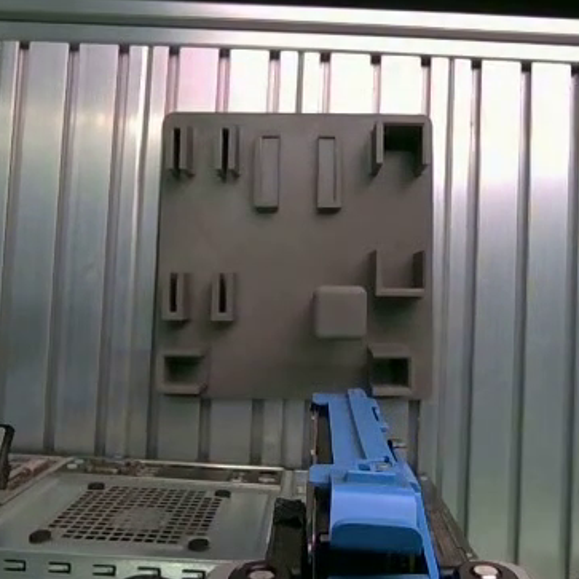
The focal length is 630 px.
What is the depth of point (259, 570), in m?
0.111
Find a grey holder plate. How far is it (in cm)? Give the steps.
Location: (295, 273)
Edges: (292, 115), (292, 397)
Size in the image = 397 - 115 = 282 px
Real size ≈ 21.3 cm
Depth = focal length · real size / size in the image = 630 · 21.3 / 282 = 47.6 cm
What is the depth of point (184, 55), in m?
0.492
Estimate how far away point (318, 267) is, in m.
0.476
